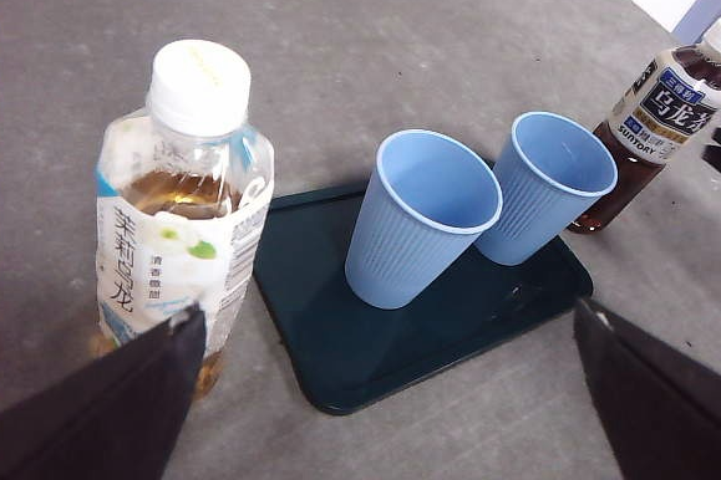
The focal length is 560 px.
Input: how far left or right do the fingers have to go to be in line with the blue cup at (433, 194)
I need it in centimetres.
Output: Right by 2.8 centimetres.
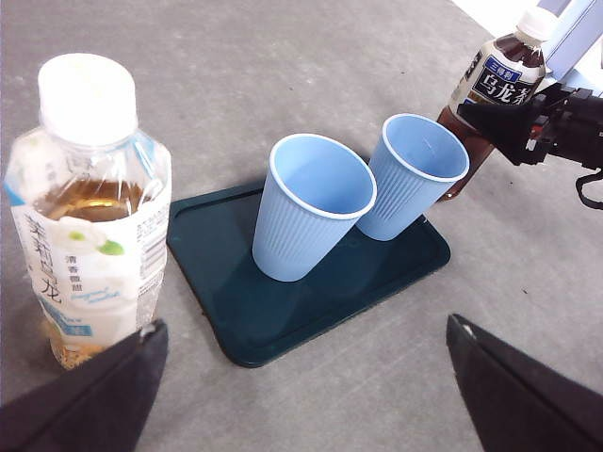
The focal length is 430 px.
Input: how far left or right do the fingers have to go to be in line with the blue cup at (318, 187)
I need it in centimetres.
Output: Right by 0.8 centimetres.
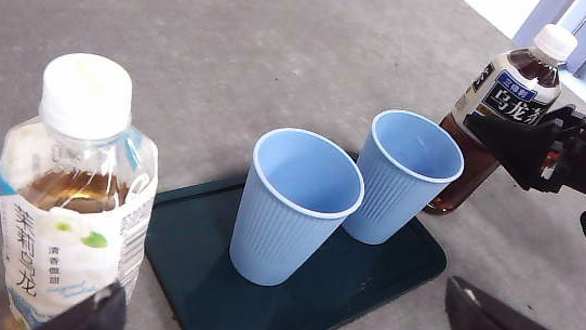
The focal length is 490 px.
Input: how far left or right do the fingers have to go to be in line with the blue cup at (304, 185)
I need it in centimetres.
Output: Right by 1.3 centimetres.
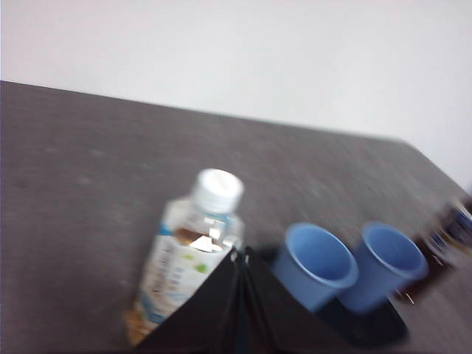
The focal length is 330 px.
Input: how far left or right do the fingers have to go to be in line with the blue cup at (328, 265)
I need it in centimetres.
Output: Right by 10.4 centimetres.
